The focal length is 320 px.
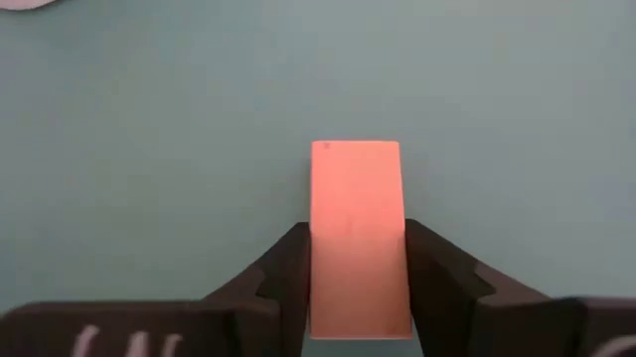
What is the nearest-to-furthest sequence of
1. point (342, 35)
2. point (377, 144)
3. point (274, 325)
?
point (274, 325)
point (377, 144)
point (342, 35)

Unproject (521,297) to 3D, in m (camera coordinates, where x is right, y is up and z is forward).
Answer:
(0.037, -0.022, 0.058)

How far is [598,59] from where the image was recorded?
0.400 feet

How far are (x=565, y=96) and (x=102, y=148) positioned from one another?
0.581 ft

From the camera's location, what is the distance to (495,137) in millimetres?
117

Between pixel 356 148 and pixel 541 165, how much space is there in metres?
0.068

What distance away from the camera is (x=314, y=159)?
0.103 metres

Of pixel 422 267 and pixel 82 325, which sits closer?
pixel 82 325

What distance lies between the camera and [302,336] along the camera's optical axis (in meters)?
0.086

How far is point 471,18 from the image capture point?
129mm

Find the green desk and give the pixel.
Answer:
[149,149]

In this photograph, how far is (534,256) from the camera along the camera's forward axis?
0.350 feet

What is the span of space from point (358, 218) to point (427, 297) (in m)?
0.030

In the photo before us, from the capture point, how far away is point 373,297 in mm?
92

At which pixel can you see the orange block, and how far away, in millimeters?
[355,238], 96 millimeters

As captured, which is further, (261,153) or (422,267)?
(261,153)

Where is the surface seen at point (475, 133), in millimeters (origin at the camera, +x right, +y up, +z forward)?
(57, 17, 118)

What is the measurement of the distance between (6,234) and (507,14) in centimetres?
21.0

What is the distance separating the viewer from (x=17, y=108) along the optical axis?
0.128m
